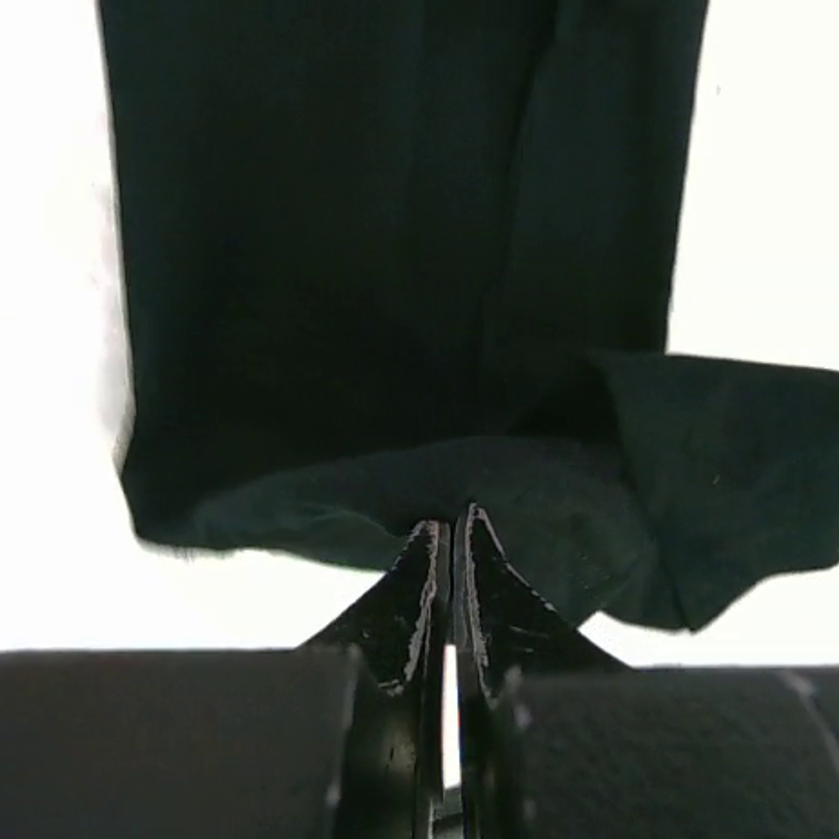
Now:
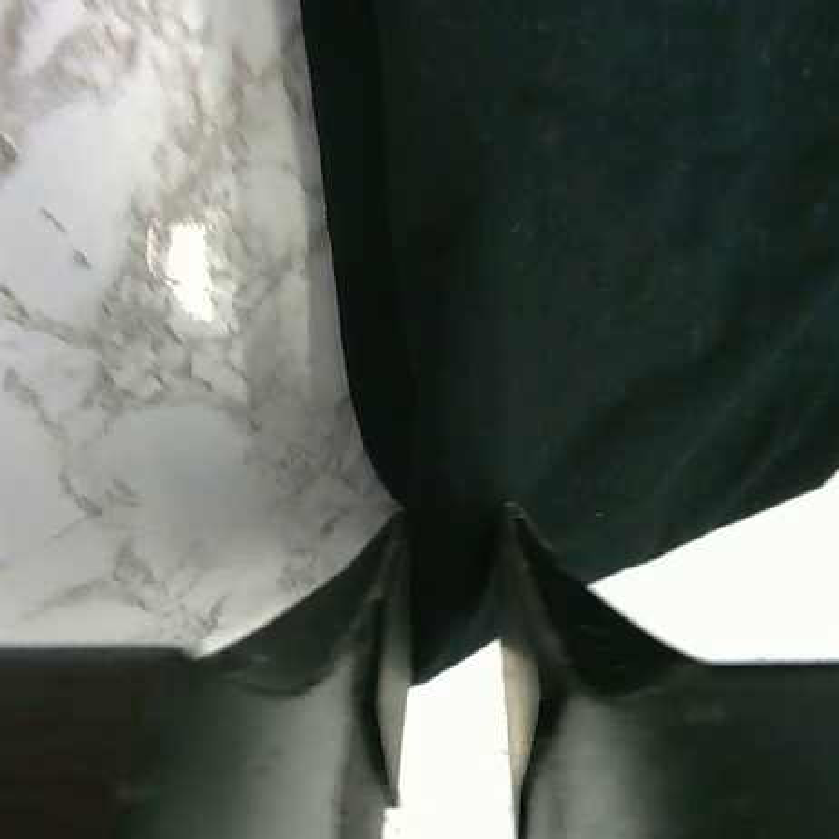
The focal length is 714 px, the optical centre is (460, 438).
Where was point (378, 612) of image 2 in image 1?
on the gripper
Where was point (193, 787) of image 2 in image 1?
on the gripper
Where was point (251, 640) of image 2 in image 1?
on the gripper
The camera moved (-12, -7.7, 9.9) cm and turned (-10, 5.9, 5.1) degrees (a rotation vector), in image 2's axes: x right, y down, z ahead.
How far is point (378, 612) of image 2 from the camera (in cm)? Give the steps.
Match in image 1: it moves with the camera, so can't triangulate
Estimated depth ≈ 9.2 cm
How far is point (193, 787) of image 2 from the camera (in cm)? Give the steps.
Match in image 1: it moves with the camera, so can't triangulate
Estimated depth ≈ 3.4 cm
